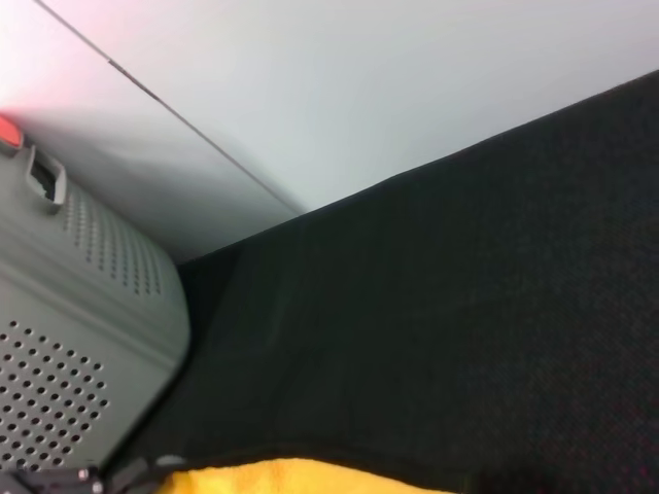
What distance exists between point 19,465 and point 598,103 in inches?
17.01

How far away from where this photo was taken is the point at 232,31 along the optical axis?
44.6cm

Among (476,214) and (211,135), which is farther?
(211,135)

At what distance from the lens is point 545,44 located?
41.5cm

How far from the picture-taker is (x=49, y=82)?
0.51 meters

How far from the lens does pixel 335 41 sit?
43.8cm

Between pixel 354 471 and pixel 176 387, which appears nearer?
pixel 354 471

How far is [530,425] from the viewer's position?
0.24 meters

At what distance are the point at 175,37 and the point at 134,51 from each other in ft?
0.13

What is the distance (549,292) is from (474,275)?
47 millimetres

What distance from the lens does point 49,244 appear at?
41.7 centimetres

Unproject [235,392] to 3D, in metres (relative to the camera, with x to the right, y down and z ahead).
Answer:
(-0.066, 0.093, 0.405)

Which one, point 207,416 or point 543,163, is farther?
point 207,416

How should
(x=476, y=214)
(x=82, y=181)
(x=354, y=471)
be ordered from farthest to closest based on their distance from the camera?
(x=82, y=181) > (x=476, y=214) > (x=354, y=471)

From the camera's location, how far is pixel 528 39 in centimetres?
41.4

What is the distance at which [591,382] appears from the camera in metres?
0.24

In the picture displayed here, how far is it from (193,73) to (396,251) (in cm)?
22.6

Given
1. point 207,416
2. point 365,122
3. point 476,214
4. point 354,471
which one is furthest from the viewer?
point 365,122

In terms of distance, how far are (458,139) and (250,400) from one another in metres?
0.25

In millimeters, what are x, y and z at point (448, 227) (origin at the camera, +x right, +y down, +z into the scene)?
(63, -12, 350)

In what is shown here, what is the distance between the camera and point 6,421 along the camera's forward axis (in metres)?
0.42

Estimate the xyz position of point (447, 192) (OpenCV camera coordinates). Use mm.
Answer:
(66, -33, 369)

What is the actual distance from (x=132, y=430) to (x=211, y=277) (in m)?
0.14
